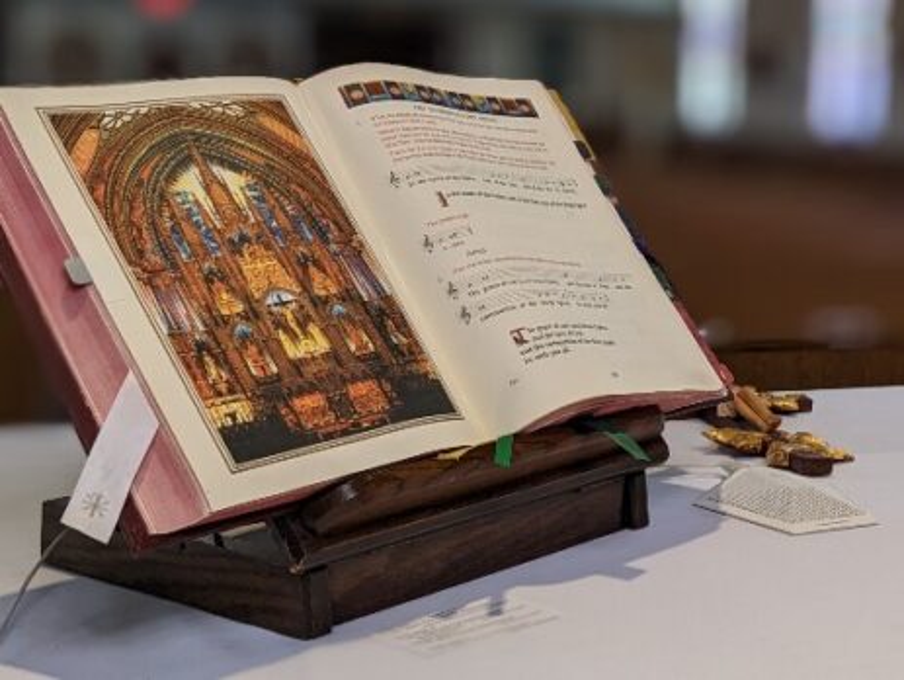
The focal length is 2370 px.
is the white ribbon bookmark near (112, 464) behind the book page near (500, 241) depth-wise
no
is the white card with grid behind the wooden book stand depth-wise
yes
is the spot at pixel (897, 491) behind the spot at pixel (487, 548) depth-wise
yes
